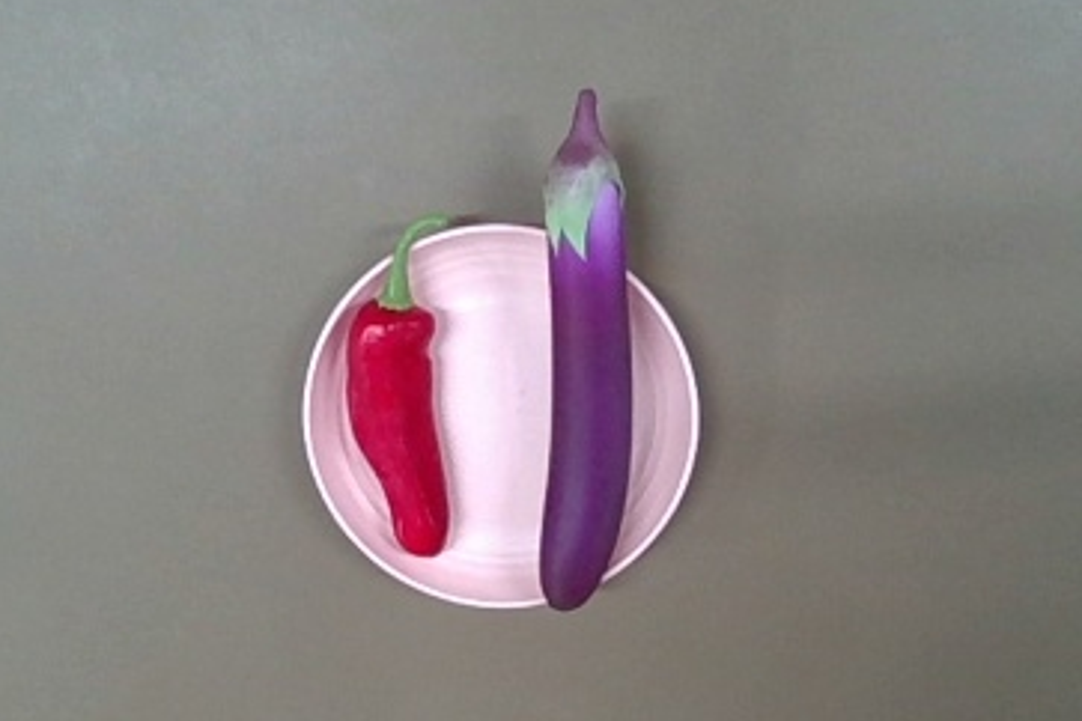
Depth reading at the chili pepper at x=388, y=347? A rough figure will do. Write numbers in words.
Fifty-five centimetres.
How wide should I open the fingers to get around the eggplant at x=588, y=466? A rough figure will do. Write numbers in words.
Four centimetres.
What would the eggplant at x=588, y=466 measure tip to tip? A rough figure will do. Write numbers in words.
Twenty-five centimetres.
